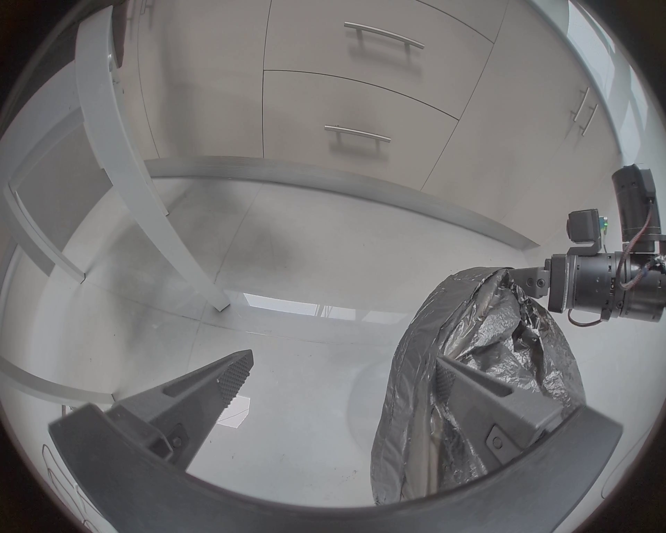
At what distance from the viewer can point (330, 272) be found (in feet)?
1.31

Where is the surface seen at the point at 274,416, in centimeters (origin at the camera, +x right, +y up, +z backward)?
(-9.4, -24.0, -22.7)

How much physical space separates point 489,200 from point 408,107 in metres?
0.41

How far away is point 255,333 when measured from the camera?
29.7cm

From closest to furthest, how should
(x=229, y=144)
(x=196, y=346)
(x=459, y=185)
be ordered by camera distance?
(x=196, y=346) < (x=229, y=144) < (x=459, y=185)

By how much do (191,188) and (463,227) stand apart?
3.418 feet

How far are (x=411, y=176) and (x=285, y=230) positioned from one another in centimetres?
37.4

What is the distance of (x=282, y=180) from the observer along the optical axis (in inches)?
21.52

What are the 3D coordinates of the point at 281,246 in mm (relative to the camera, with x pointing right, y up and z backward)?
(-121, 47, -415)

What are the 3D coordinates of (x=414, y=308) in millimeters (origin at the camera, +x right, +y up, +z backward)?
(189, -98, -390)

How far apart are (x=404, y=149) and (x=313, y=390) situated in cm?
55.9

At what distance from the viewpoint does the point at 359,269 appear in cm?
41.9

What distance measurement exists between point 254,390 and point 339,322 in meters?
0.20

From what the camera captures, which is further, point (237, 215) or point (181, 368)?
point (237, 215)

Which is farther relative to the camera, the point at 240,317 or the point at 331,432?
the point at 240,317

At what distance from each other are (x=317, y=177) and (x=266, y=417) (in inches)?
23.96

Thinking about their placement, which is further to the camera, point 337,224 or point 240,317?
point 337,224

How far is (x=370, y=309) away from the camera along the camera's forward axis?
36.8 cm

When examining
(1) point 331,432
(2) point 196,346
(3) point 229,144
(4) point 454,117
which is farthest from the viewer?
(3) point 229,144

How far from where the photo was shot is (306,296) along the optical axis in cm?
35.8

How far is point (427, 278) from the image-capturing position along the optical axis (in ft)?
1.47

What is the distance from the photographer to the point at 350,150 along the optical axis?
40.2 centimetres

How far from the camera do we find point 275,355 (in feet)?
0.93
